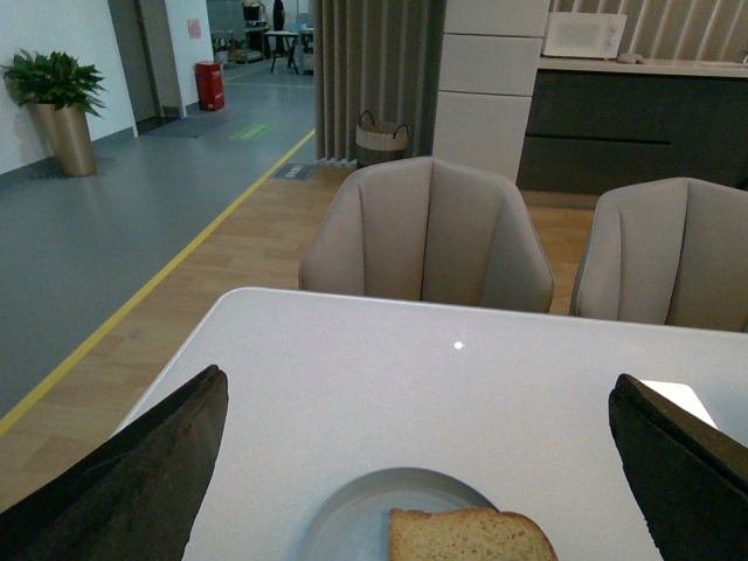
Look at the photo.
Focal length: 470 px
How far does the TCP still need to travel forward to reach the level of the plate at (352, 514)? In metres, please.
Around 0.200 metres
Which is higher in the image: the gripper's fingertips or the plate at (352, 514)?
The gripper's fingertips
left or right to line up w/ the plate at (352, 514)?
Left
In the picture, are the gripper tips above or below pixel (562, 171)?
Below
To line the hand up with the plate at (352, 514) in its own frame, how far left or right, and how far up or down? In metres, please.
0.028 metres to the left, 0.344 metres down
